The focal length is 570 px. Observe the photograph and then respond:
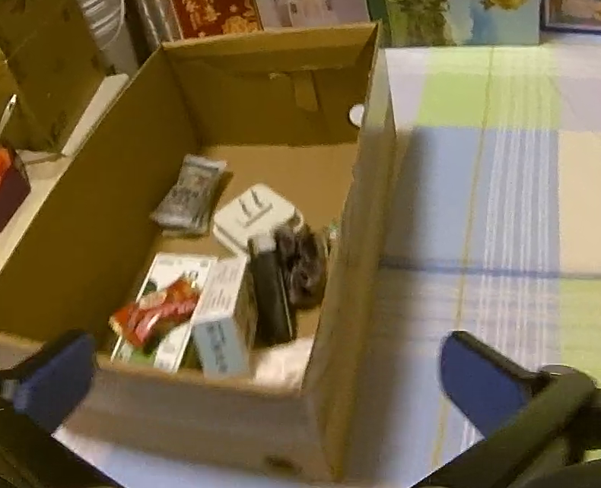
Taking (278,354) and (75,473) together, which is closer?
(75,473)

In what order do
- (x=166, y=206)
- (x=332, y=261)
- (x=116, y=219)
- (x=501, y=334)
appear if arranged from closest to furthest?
(x=332, y=261)
(x=501, y=334)
(x=116, y=219)
(x=166, y=206)

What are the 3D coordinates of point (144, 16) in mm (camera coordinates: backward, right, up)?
(-1676, -500, 729)

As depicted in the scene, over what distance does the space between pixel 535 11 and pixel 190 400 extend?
1.833 feet

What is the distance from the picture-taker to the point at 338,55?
473 mm

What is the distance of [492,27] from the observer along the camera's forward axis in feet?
1.981

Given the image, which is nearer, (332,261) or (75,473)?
(75,473)

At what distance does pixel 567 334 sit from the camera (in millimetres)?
370

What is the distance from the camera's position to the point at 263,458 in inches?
12.53

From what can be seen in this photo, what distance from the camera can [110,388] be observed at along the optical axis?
289 mm

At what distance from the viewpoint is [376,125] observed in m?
0.407

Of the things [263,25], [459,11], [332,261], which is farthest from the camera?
[263,25]

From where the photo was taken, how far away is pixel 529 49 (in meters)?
0.603

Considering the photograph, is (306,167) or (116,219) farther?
(306,167)

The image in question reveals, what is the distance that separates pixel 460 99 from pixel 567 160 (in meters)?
0.139

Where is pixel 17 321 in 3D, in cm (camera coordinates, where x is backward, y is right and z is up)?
(-34.1, -18.6, -5.4)

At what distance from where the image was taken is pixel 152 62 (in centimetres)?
49.6

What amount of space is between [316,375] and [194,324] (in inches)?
3.45

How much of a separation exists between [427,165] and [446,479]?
470 millimetres

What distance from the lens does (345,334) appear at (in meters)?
0.326

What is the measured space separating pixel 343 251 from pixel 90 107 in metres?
1.294

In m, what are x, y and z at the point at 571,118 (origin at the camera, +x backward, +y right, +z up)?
(-0.512, 0.272, 0.120)

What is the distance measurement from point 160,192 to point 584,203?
382 mm
